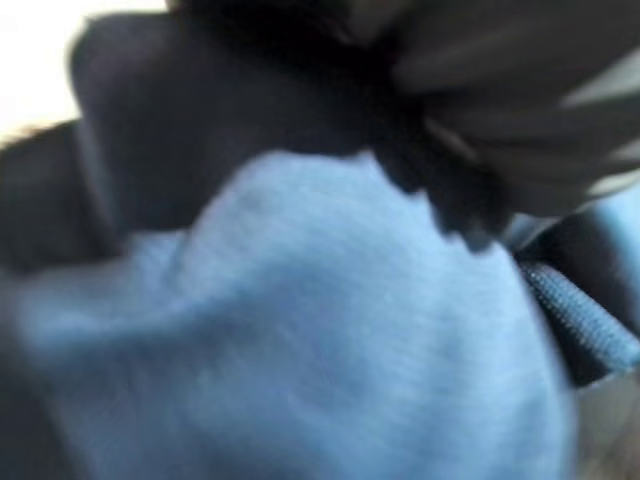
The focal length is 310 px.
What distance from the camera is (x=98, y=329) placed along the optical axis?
0.066 m

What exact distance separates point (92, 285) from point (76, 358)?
0.058 ft

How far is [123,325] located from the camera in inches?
2.62

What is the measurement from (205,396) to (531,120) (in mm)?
91

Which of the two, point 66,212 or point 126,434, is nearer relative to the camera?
point 126,434

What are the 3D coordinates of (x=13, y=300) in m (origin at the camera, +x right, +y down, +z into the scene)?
(-0.067, 0.009, 0.066)

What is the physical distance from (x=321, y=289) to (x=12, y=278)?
73 millimetres

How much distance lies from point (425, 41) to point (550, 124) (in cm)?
3.2

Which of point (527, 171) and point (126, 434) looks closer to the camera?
point (126, 434)

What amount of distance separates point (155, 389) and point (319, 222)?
0.160 ft

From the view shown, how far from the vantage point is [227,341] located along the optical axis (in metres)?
0.067

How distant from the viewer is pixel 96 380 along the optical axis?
62mm

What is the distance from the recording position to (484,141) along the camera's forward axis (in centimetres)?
8.0

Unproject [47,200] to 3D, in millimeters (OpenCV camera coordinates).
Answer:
(-72, -14, 80)

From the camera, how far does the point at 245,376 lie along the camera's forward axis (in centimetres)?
6.6

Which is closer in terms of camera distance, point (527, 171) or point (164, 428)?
point (164, 428)

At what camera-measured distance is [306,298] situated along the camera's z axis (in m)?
0.071

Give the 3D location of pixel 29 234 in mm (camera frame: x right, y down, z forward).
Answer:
(-74, -6, 77)

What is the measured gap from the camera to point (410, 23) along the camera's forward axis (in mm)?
65

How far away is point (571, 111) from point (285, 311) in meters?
0.072

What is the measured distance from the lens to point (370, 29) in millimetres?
71
